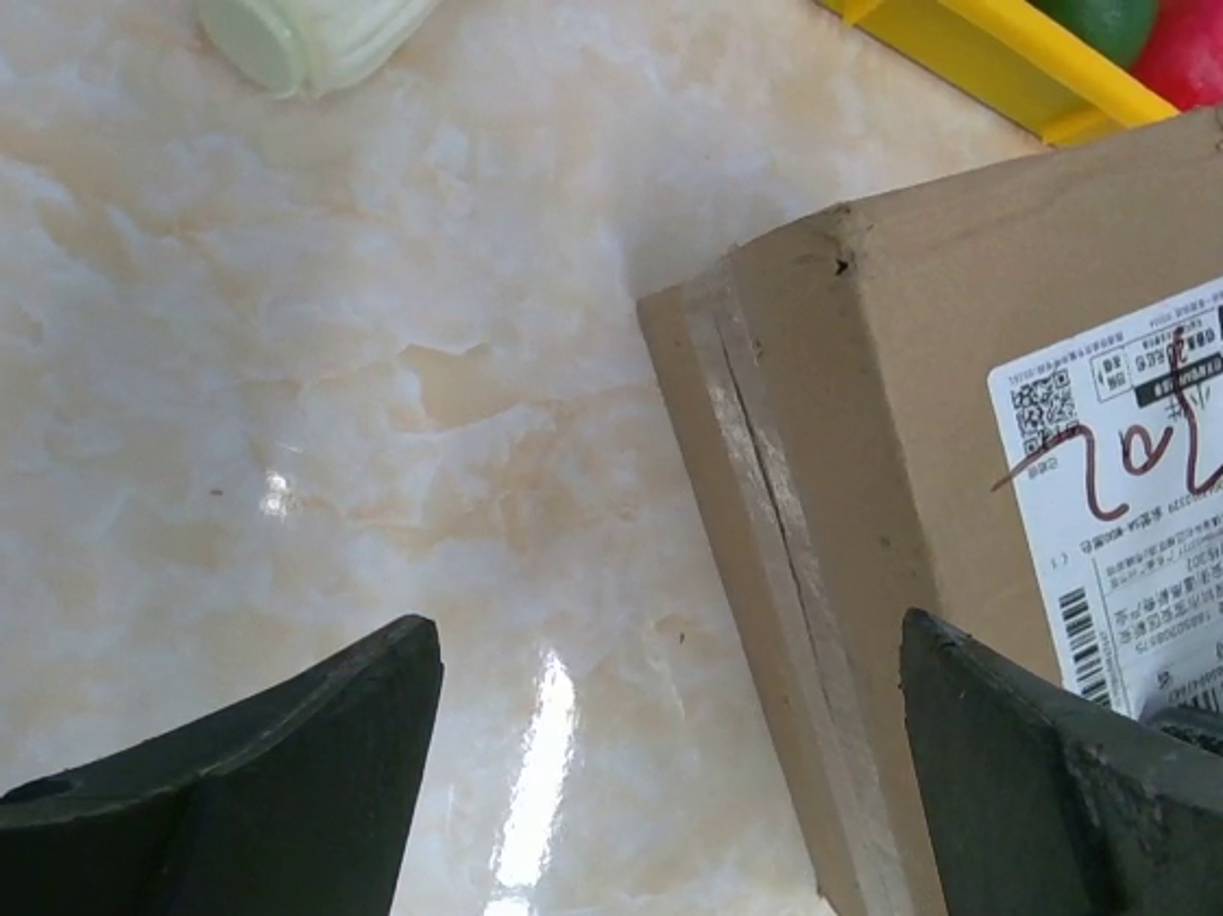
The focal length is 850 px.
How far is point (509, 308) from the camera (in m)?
0.302
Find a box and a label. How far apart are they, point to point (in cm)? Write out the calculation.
Box: pixel (827, 365), depth ≈ 19.9 cm
Label: pixel (1141, 441), depth ≈ 19.9 cm
Difference in the image plane ≈ 7.6 cm
Depth difference = 19.9 - 19.9 = 0.0 cm
Total distance = sqrt(difference in the image plane^2 + depth difference^2) = sqrt(7.6^2 + 0.0^2) = 7.6 cm
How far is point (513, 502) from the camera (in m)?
0.306
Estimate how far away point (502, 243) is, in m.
0.300
